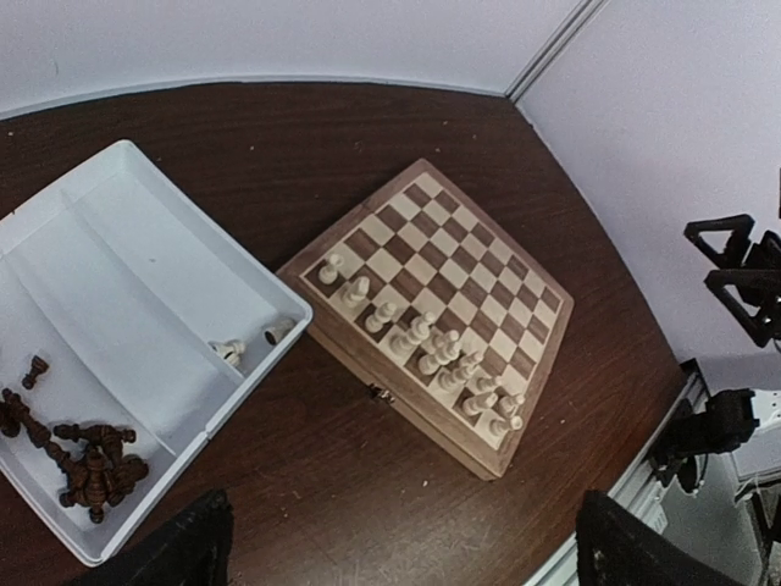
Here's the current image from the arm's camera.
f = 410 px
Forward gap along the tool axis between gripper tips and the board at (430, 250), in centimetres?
37.5 centimetres
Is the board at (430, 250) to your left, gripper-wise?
no
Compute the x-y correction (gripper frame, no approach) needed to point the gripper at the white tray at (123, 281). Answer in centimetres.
24.9 centimetres left, 2.0 centimetres down
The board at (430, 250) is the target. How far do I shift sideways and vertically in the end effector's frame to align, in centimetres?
2.7 centimetres right, 4.4 centimetres down
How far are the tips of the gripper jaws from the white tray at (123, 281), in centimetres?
33.5 centimetres
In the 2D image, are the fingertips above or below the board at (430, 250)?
below
